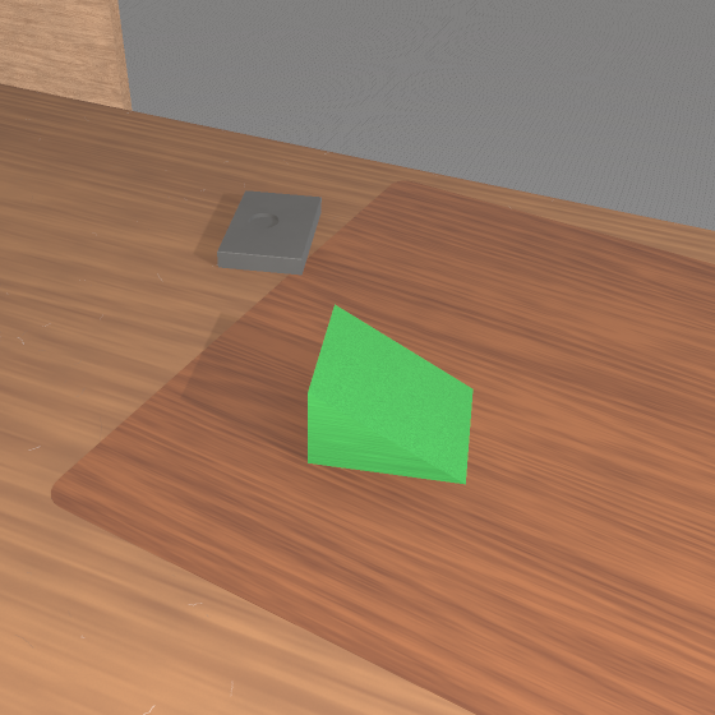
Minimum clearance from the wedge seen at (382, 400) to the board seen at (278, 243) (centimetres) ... 10.5
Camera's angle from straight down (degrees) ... 52
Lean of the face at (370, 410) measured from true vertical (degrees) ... 60
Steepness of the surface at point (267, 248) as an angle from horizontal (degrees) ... 0
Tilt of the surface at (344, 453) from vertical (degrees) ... 0
